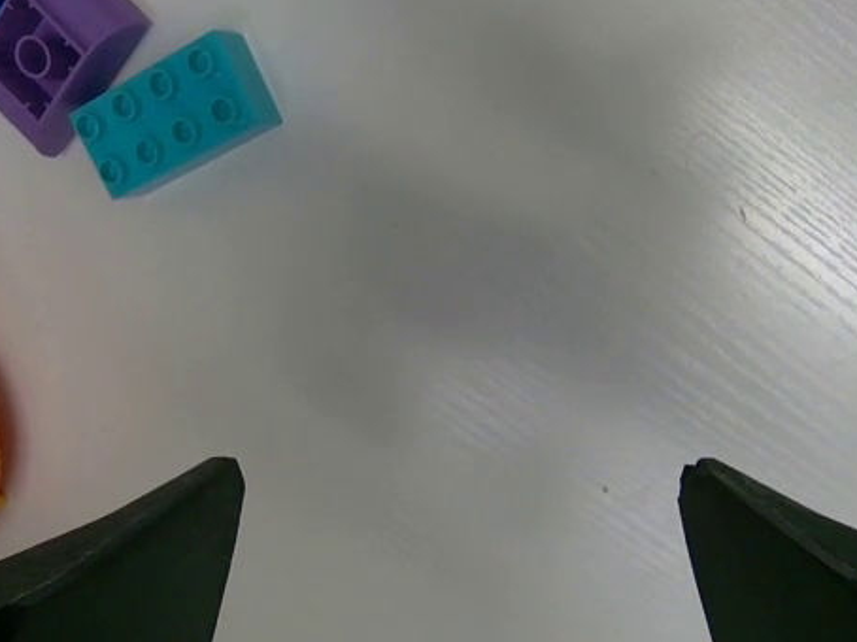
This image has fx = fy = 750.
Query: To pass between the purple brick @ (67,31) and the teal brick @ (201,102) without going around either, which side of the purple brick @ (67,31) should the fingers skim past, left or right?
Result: right
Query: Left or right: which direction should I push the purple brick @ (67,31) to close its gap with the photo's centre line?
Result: right
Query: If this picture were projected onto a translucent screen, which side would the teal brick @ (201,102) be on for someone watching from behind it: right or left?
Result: right
